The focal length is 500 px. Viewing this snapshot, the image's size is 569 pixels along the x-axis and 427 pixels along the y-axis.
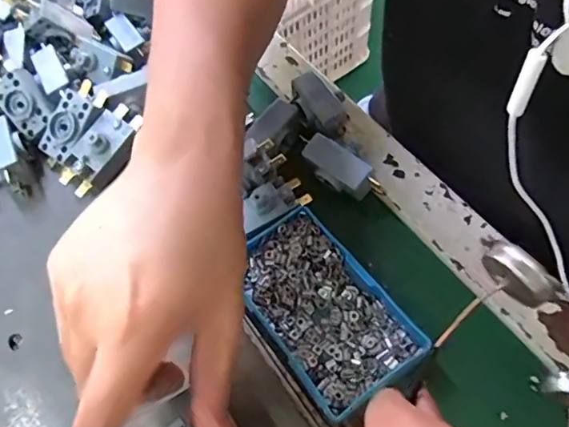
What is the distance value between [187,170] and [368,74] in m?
1.160

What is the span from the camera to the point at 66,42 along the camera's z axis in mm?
388

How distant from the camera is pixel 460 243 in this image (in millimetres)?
332

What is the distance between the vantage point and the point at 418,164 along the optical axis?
36.1 centimetres

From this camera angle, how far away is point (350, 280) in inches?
12.47

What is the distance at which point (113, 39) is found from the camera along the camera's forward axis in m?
0.418

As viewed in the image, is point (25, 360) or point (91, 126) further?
point (91, 126)

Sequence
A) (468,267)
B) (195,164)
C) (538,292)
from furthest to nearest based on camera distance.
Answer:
1. (468,267)
2. (195,164)
3. (538,292)

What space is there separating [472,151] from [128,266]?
0.252m

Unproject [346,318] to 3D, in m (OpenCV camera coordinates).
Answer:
(0.036, 0.064, 0.310)

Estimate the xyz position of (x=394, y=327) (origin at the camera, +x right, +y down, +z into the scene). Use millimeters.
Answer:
(64, 67, 306)

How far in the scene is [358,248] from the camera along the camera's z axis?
13.13 inches

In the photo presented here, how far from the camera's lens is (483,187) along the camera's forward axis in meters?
0.347

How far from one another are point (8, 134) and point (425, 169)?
289 mm

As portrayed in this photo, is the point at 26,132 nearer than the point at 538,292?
No

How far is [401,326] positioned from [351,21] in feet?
3.314

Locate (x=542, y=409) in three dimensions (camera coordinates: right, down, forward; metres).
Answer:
(0.135, 0.104, 0.284)

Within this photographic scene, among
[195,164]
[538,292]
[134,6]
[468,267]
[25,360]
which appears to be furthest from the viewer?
[134,6]

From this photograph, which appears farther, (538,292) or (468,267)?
(468,267)

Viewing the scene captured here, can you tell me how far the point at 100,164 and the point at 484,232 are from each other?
0.251 metres

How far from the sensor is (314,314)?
314 mm

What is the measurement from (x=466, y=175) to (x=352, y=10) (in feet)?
2.983

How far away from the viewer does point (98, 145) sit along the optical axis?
0.315 metres
